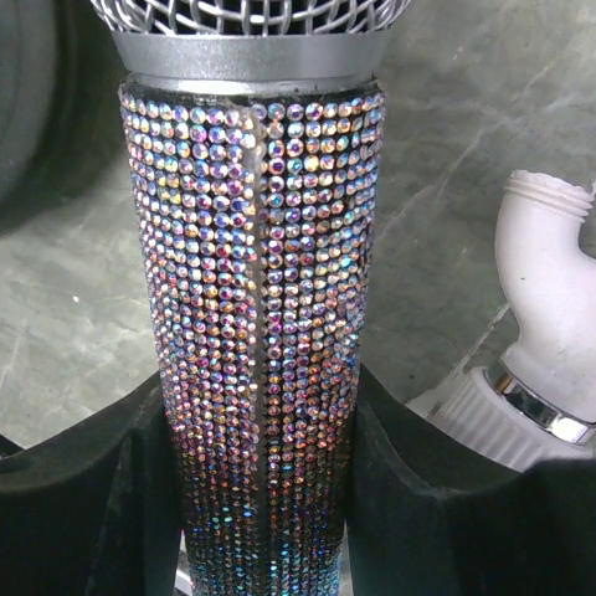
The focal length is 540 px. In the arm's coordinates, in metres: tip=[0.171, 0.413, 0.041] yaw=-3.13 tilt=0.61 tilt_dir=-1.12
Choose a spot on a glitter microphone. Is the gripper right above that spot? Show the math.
Glitter microphone: pixel (253, 98)
Going straight down, the gripper lands at: (296, 326)
Offset right in the image ≈ 0.021 m, ignoring height (the point only appears left of the landing spot because of the viewpoint)
Offset up in the image ≈ 0.068 m
Image right, in the arm's axes = (cos(yaw), sin(yaw)) = (cos(-3.13), sin(-3.13)) = (-1.000, -0.012)
Image up, in the arm's axes = (-sin(yaw), cos(yaw)) = (0.012, -1.000)
Move = offset right · image right + offset up · image up = 0.021 · (-1.000, -0.012) + 0.068 · (0.012, -1.000) = (-0.020, -0.068) m
New position = tip + move = (0.171, 0.413) + (-0.020, -0.068) = (0.151, 0.345) m
Length of the move = √((-0.020)² + (-0.068)²) = 0.071 m
Lined up (within 0.02 m)? 0.071 ≥ 0.02, so no
